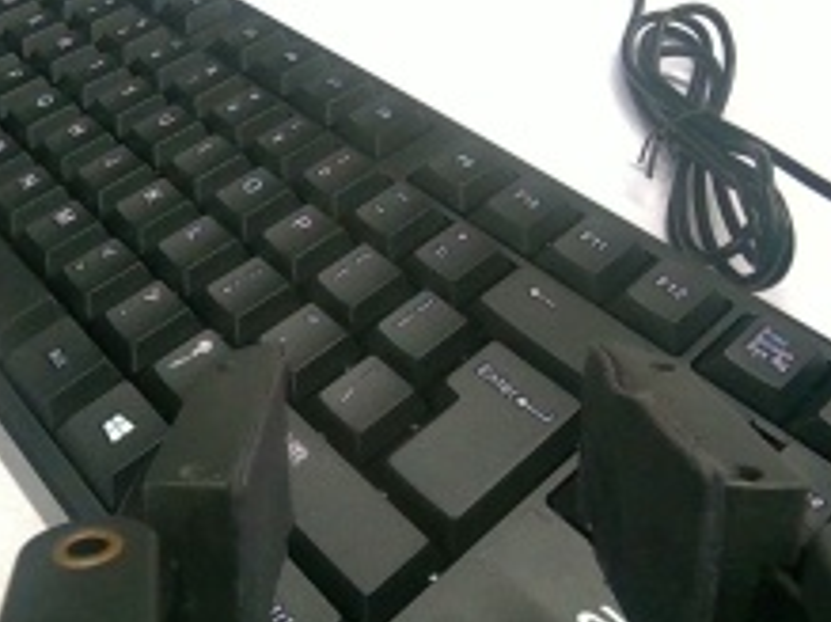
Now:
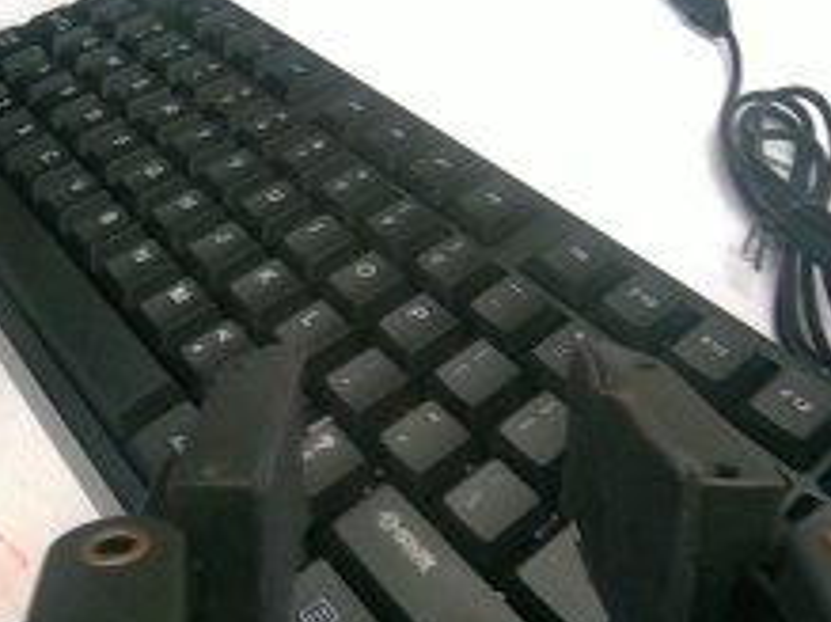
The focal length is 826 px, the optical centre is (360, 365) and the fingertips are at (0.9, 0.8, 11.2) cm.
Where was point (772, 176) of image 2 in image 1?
[668, 90]
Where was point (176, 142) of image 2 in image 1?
[72, 74]
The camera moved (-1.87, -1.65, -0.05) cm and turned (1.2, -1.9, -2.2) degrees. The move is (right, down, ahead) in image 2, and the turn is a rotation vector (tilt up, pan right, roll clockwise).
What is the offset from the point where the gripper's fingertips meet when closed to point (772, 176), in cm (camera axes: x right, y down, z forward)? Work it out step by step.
Match in image 1: (668, 90)
Lens distortion: small
With the camera's turn undone = (668, 90) rotated by (-1.2, 1.9, 2.2) degrees = (708, 118)
Shift in x = 708 - 772 = -64 px
Pixels from centre = 708 - 360 = 348 px
Depth = (focal length * move right - pixels from centre * move ahead) / shift = (826 * (-1.87) - 348 * (-0.05)) / (-64) = (-1544.62 - (-17.4)) / (-64) = -1527.22 / (-64) = 23.9 cm
Right of the camera = (x - centre x) * depth / focal length = (772 - 360) * 23.9 / 826 = 11.9 cm
Down from the camera = (y - centre y) * depth / focal length = (176 - 365) * 23.9 / 826 = -5.5 cm
From the fingertips = (right, down, depth) - fingertips = (11.9, -5.5, 23.9) - (0.9, 0.8, 11.2) = (11.0, -6.3, 12.7) cm
Between the fingers? no
